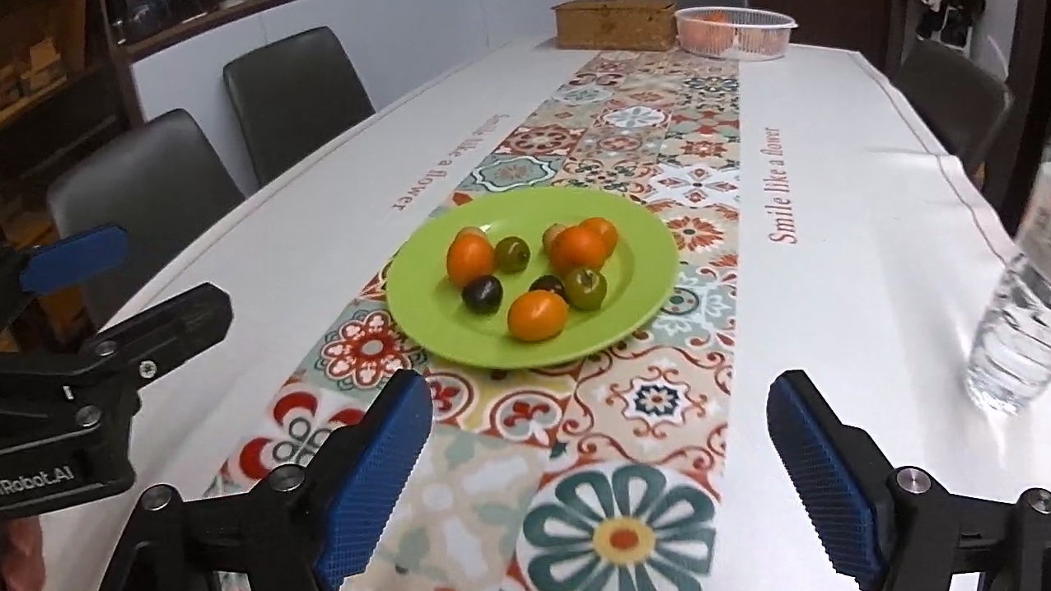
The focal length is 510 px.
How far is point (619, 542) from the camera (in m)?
0.205
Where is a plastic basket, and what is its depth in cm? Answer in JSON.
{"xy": [708, 31], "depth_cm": 94.3}
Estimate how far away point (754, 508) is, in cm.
21.5
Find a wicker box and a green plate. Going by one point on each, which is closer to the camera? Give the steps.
Wicker box: at (585, 24), depth ≈ 102.2 cm
Green plate: at (640, 273), depth ≈ 35.8 cm
Compare the depths: 35.8 < 102.2
Closer: green plate
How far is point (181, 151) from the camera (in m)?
0.688
